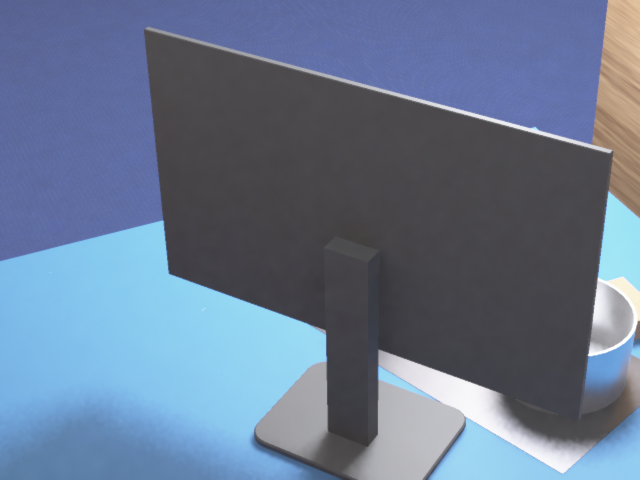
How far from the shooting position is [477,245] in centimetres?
140.6

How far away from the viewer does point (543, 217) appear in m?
1.343

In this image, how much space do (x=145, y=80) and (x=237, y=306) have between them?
2.073 metres

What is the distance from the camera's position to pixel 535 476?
5.202 ft

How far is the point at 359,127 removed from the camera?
55.43 inches

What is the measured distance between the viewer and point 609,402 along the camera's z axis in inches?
66.16

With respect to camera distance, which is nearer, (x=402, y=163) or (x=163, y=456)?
(x=402, y=163)

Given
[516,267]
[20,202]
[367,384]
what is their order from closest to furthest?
1. [516,267]
2. [367,384]
3. [20,202]

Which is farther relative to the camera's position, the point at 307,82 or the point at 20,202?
the point at 20,202

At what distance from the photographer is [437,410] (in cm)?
166.7

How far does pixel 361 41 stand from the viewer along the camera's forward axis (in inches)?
157.48

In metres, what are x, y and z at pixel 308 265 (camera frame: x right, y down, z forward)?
(-0.013, 0.029, 1.551)

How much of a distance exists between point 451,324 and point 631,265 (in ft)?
1.749

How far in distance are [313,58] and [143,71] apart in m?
0.486

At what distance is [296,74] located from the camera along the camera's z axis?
4.646ft

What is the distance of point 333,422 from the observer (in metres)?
1.626

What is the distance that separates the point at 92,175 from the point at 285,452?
1.927 metres

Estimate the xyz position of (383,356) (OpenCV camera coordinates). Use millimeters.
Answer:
(82, 151, 1767)

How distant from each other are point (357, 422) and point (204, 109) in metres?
0.408

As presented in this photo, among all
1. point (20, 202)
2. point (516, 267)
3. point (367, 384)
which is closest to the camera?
point (516, 267)

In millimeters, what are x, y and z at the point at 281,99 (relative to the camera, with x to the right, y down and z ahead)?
(-41, -149, 1445)

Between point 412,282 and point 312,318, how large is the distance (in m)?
0.163

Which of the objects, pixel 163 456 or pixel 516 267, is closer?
pixel 516 267
